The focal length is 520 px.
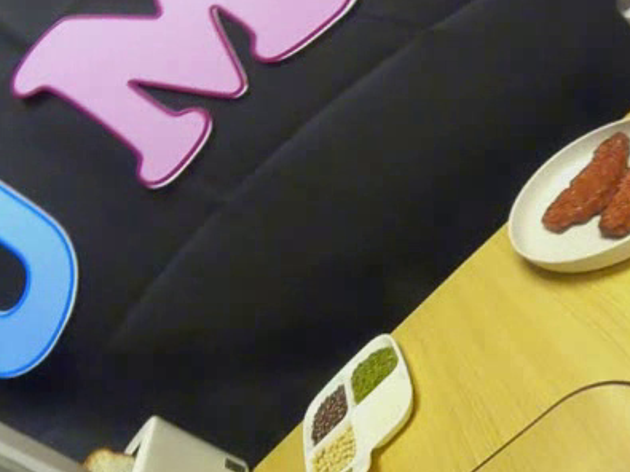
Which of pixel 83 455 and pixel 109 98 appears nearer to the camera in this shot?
pixel 109 98

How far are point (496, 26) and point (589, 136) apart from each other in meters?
0.233

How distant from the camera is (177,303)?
2.090 ft

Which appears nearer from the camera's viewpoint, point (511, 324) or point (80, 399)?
point (511, 324)

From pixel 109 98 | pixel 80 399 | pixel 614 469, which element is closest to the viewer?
pixel 614 469

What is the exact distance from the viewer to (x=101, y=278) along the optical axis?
0.621 metres

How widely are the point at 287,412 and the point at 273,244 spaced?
271 mm

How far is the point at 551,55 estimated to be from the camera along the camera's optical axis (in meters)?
0.595

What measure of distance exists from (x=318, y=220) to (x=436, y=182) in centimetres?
15.4

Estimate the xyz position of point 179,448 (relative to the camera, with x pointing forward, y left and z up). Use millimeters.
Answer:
(556, 176, -274)

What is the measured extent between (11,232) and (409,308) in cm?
55.1

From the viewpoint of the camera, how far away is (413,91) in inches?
23.64

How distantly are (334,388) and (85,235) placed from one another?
38.0 cm

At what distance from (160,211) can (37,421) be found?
1.313ft

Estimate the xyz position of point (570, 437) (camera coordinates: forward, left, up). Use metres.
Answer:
(0.268, -0.158, -0.140)

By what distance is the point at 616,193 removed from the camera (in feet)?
1.294

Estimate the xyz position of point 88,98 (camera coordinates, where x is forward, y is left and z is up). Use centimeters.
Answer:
(57.2, 28.7, 20.8)

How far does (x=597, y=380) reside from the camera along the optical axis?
11.25 inches

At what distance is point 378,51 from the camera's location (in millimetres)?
589

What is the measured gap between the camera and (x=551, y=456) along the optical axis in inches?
10.58

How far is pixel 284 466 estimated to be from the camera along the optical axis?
1.808 ft

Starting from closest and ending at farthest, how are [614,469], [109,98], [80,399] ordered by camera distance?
[614,469] → [109,98] → [80,399]

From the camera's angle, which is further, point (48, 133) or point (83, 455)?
point (83, 455)
